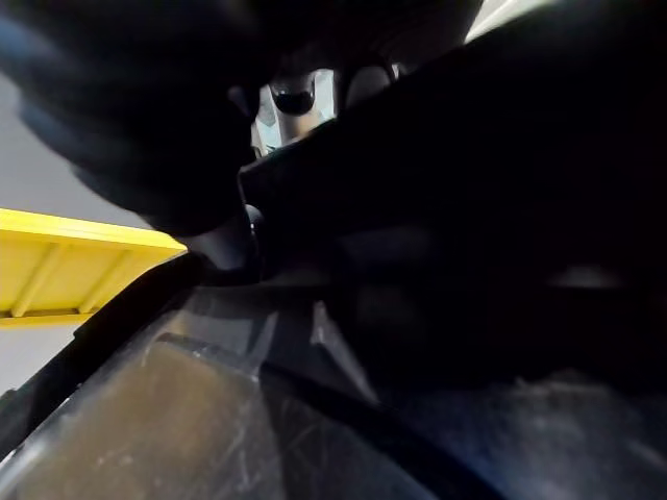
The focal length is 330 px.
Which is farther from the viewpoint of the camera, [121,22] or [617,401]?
[617,401]

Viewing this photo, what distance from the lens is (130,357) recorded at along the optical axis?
0.207m

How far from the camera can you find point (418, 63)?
129 millimetres

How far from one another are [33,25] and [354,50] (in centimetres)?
8.6

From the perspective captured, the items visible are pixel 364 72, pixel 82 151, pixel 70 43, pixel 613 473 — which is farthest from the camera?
pixel 364 72

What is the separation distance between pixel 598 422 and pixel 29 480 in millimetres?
279

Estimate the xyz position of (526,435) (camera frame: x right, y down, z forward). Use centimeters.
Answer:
(7.7, 6.4, 12.0)

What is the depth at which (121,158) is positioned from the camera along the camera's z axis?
0.080 metres

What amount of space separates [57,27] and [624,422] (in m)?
0.189

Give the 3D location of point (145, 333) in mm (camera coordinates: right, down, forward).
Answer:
(-101, 40, 189)

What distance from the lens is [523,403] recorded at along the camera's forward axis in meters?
0.123

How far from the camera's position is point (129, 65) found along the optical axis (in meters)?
0.090

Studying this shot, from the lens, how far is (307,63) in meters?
0.105

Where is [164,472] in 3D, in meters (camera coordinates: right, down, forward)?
(-0.086, 0.116, 0.180)

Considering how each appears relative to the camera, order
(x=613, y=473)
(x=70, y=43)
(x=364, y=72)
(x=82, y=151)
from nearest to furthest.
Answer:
1. (x=70, y=43)
2. (x=82, y=151)
3. (x=613, y=473)
4. (x=364, y=72)

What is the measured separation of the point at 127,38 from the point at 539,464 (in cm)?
18.1

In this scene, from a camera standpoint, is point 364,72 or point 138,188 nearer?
point 138,188

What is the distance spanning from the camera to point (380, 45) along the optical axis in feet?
0.401

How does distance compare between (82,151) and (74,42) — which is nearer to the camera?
(74,42)

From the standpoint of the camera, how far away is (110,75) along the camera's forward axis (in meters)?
0.090

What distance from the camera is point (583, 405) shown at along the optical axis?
0.386 feet

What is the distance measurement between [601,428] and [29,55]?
0.185m
